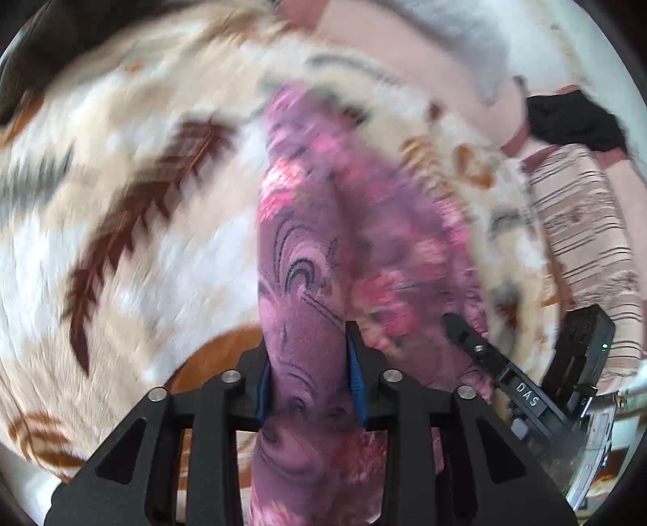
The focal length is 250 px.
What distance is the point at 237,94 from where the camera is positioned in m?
0.190

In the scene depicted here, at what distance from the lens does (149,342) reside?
0.376 feet

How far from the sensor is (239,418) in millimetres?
62

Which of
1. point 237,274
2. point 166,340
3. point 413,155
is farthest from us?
point 413,155

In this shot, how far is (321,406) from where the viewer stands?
86 mm

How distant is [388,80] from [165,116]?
14.63 inches

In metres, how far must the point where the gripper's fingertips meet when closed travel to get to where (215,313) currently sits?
0.059

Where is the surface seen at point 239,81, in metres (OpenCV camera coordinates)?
(-0.078, -0.191, 0.196)

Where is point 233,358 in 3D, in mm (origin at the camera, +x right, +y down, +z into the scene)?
(-48, 54, 134)

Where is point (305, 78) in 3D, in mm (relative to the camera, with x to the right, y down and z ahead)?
(-13, -230, 240)

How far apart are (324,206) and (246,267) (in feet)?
0.217

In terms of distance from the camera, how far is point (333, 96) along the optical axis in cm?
24.7

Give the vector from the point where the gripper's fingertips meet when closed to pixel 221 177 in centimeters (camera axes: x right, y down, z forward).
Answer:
(-6.6, -9.8, 3.0)

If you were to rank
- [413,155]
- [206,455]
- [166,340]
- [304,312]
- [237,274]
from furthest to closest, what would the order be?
1. [413,155]
2. [237,274]
3. [166,340]
4. [304,312]
5. [206,455]

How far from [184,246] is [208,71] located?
196mm

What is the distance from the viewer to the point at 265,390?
76 millimetres

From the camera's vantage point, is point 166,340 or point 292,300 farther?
point 166,340

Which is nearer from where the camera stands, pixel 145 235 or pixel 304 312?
pixel 304 312

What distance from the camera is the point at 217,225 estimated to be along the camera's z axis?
0.152 m

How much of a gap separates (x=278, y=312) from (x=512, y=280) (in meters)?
0.361

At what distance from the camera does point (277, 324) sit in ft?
0.308

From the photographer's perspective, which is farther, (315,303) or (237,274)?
(237,274)

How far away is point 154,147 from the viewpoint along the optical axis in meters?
0.138

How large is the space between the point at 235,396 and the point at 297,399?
2.6 cm

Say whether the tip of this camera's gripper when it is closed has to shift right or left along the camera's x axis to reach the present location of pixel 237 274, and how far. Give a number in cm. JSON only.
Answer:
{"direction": "left", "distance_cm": 4.8}

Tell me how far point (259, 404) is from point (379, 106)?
1.165 feet

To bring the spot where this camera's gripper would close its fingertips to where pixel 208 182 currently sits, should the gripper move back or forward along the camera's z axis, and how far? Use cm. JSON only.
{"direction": "forward", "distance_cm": 2.5}
